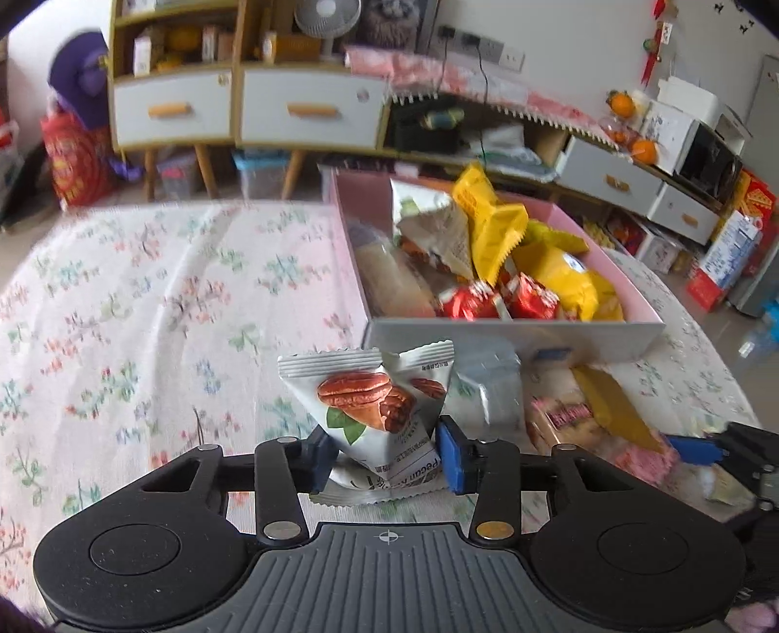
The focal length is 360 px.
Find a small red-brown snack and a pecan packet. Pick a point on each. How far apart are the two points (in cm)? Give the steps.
Small red-brown snack: at (528, 300), depth ≈ 23.9 cm
Pecan packet: at (377, 403), depth ≈ 12.2 cm
Gap in the image plane ≈ 11.1 cm
Depth gap = 23.9 - 12.2 = 11.7 cm
Total distance = √(gap in the image plane² + depth gap²) = √(11.1² + 11.7²) = 16.1 cm
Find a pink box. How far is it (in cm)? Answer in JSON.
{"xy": [363, 196], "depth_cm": 31.1}
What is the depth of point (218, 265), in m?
0.253
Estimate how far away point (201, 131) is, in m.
0.754
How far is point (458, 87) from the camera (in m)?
0.772
